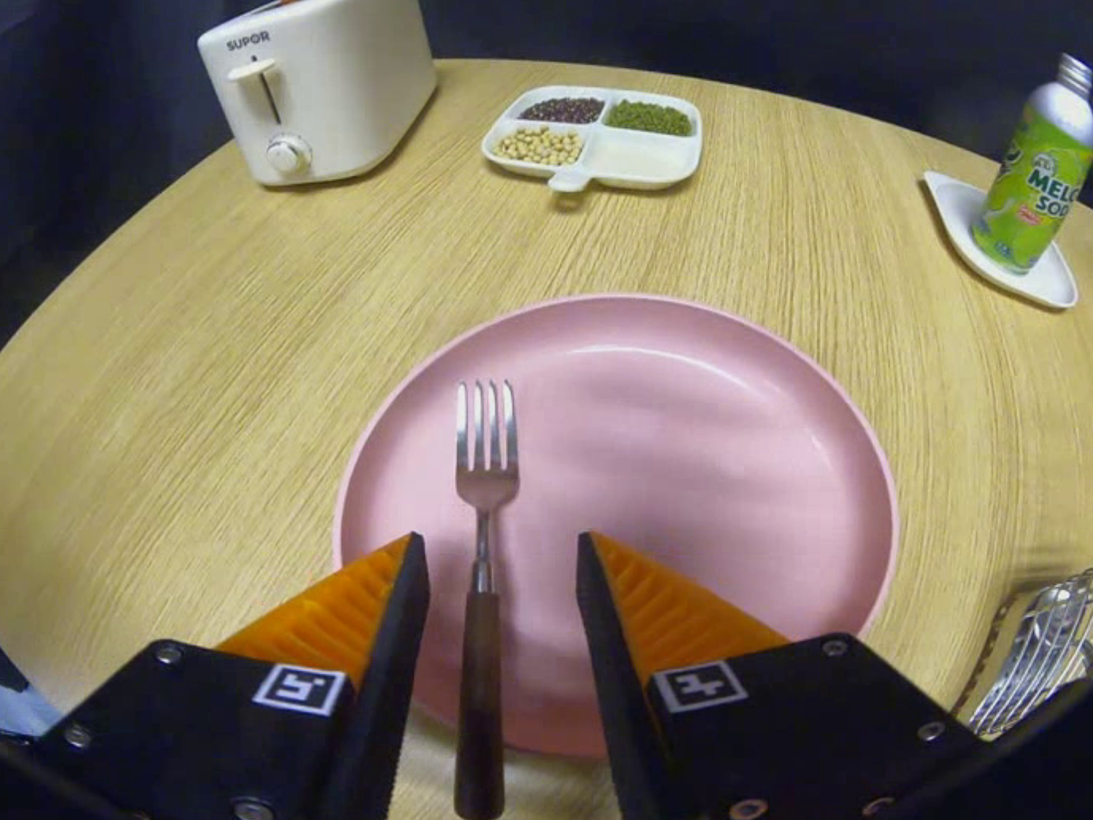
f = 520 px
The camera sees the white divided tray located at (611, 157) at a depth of 32.9 centimetres.
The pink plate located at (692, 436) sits 19.3 centimetres from the camera.
